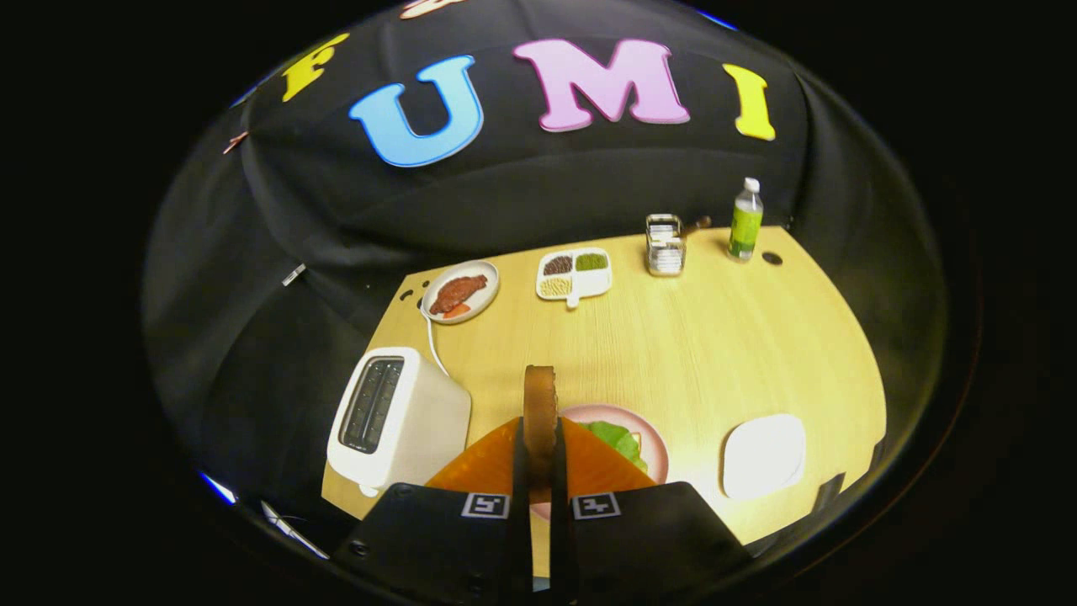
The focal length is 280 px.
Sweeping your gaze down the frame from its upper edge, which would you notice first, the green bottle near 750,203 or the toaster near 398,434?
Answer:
The green bottle
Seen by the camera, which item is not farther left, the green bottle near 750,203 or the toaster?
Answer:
The green bottle
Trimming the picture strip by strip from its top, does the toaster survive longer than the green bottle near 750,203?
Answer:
Yes
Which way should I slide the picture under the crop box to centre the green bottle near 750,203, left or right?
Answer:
Left
